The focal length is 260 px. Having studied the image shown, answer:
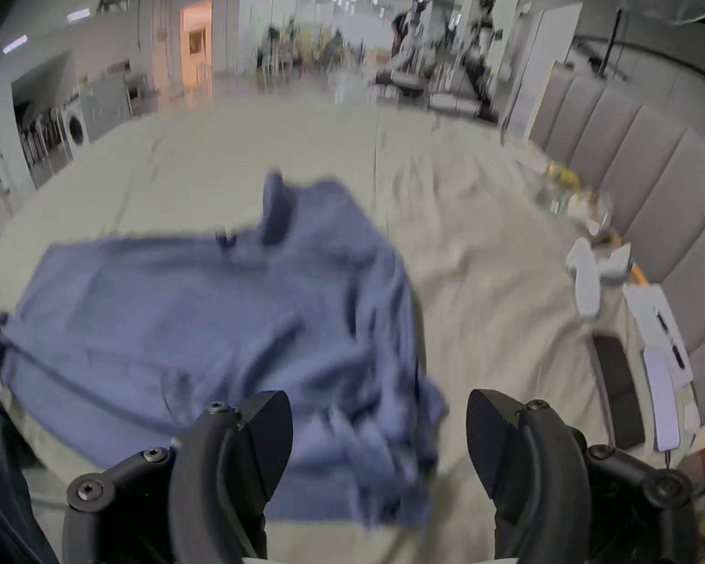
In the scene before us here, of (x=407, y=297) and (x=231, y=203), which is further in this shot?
(x=231, y=203)

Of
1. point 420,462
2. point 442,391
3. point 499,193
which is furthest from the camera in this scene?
point 499,193

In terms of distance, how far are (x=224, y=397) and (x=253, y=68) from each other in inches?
281.78

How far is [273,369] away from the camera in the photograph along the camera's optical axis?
0.206m

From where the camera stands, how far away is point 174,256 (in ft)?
0.926

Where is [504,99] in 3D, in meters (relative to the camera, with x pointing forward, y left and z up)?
(2.503, -1.945, 2.451)

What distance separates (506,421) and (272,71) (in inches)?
225.89

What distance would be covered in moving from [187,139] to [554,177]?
0.993 meters

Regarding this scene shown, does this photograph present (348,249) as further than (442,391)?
Yes

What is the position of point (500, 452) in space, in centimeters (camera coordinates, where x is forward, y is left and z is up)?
(6.8, -5.0, -6.0)

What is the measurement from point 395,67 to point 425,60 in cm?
48.0

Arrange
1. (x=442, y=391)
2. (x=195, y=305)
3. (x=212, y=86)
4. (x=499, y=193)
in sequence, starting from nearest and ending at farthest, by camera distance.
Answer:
(x=442, y=391)
(x=195, y=305)
(x=499, y=193)
(x=212, y=86)

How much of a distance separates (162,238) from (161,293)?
10.1 centimetres

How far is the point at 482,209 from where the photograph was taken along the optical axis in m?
0.390

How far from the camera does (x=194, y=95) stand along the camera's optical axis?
143.71 inches

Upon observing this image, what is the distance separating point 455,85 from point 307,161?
4.497m

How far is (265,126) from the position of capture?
1.936 ft

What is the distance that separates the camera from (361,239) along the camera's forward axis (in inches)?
12.02

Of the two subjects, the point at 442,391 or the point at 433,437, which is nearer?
the point at 433,437

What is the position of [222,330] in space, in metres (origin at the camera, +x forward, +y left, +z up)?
(0.229, 0.124, -0.046)

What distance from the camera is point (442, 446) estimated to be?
173 millimetres

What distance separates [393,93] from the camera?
265.6 centimetres

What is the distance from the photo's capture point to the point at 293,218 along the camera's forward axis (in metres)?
0.334
